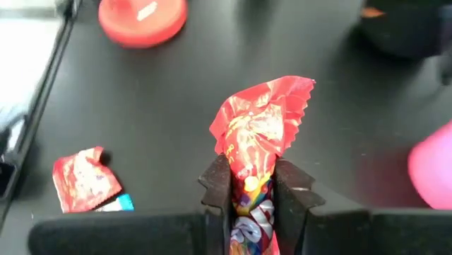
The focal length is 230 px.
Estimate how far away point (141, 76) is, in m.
0.35
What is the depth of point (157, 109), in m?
0.33
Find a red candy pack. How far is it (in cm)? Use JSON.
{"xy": [87, 184], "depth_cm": 27.0}
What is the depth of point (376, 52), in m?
0.38
